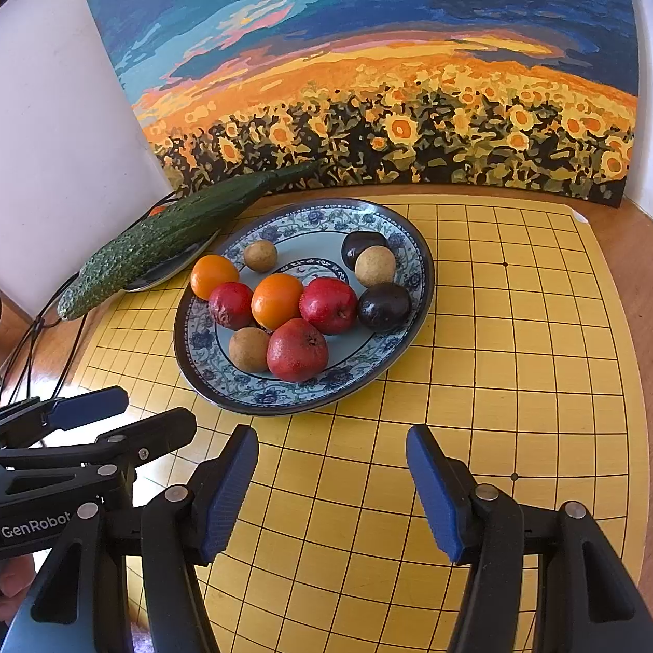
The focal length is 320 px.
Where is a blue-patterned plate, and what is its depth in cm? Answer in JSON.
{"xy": [308, 233], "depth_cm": 23.8}
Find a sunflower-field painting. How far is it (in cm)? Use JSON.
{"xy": [475, 92], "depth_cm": 17.0}
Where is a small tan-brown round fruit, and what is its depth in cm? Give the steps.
Pixel: (377, 263)
Opposite edges: (354, 270), (395, 261)
Apparent size = sqrt((395 - 354)**2 + (270 - 261)**2) = 42 px
Real size ~ 2.3 cm
Distance from the camera = focal length * real size / apparent size = 320 * 2.3 / 42 = 17.5 cm
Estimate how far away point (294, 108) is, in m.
0.220
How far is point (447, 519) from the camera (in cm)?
6.7
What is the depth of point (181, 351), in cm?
19.1
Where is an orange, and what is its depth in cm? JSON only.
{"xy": [213, 270], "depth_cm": 20.1}
